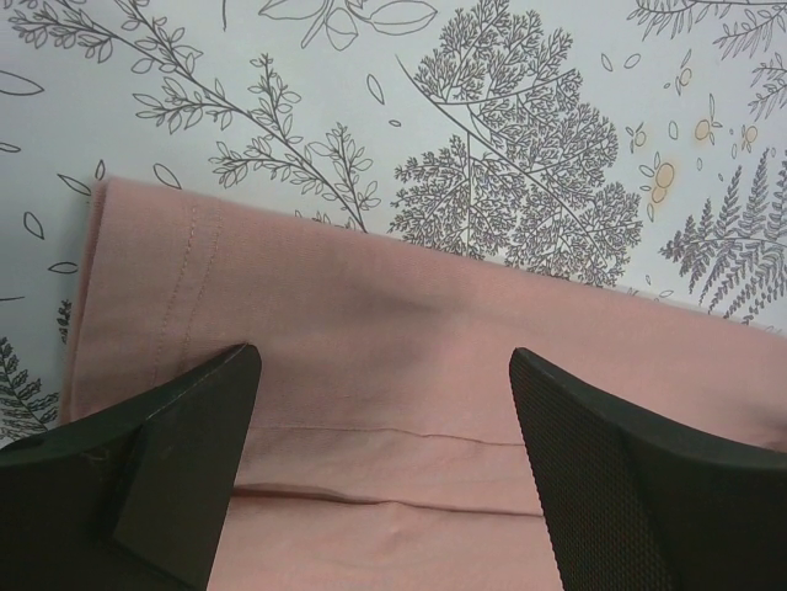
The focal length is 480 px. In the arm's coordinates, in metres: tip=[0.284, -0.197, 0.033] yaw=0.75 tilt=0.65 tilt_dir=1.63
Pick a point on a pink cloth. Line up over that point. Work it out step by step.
Pink cloth: pixel (384, 477)
Going straight down, the gripper lands at: (358, 336)
Error right in the image ≈ 0.009 m
Error up in the image ≈ -0.063 m
Image right, in the arm's axes = (cos(yaw), sin(yaw)) = (cos(0.75), sin(0.75)) = (0.732, 0.682)
Image up, in the arm's axes = (-sin(yaw), cos(yaw)) = (-0.682, 0.732)
Move = error right × image right + error up × image up = 0.009 × (0.732, 0.682) + (-0.063) × (-0.682, 0.732) = (0.050, -0.040) m
Target = tip + move = (0.284, -0.197) + (0.050, -0.040) = (0.334, -0.237) m
Length of the move = √(0.050² + (-0.040)²) = 0.064 m
Already lined up (within 0.02 m)? 0.064 ≥ 0.02, so no
